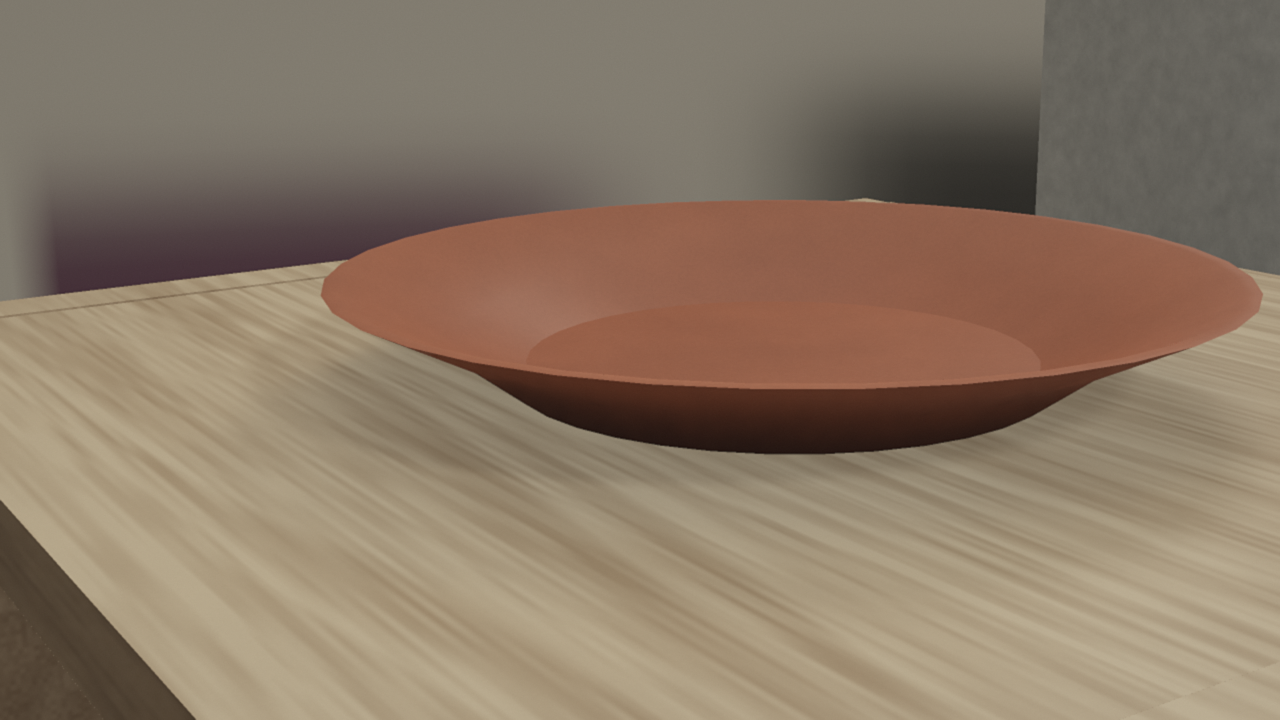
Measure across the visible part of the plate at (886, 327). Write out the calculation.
Actual span ~ 15.1 cm
Opposite edges: (354, 327), (1239, 327)
Span in the image = 1239 - 354 = 885 px
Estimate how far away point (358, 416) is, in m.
0.319
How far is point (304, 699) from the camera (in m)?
0.202
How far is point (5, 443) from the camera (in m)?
0.304
